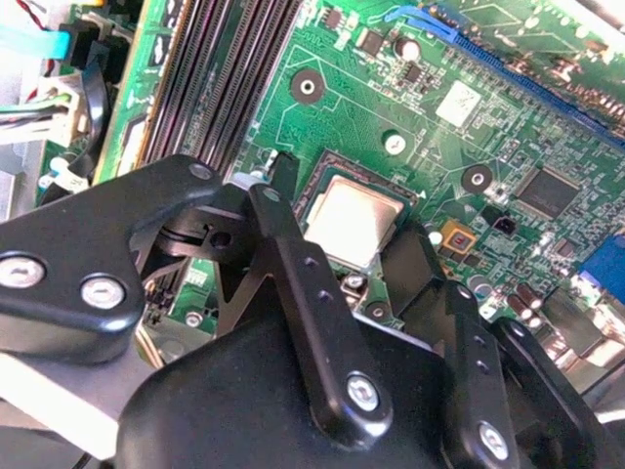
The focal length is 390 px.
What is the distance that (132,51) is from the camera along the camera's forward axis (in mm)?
99

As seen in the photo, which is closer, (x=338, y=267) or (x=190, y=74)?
(x=190, y=74)

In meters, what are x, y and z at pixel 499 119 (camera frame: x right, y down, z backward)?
(0.070, -0.042, -0.144)

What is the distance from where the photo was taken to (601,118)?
12.3 cm

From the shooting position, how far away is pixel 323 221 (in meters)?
0.157

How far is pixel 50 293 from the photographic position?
58 millimetres

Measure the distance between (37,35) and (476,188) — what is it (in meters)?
0.156

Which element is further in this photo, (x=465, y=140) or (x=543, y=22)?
(x=465, y=140)

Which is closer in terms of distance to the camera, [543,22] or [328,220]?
[543,22]

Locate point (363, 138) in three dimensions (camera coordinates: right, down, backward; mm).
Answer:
(20, -36, -147)

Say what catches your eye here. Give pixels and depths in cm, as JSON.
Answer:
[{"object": "cpu", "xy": [357, 220], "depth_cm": 15.6}]

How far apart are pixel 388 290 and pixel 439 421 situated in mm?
74

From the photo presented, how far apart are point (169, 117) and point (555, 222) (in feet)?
0.529

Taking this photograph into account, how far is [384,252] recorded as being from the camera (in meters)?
0.163

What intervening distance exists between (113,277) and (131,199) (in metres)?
0.023

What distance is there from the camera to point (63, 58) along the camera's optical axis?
115 millimetres

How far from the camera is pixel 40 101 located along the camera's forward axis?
0.115 metres

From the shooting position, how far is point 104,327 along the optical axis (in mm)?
59
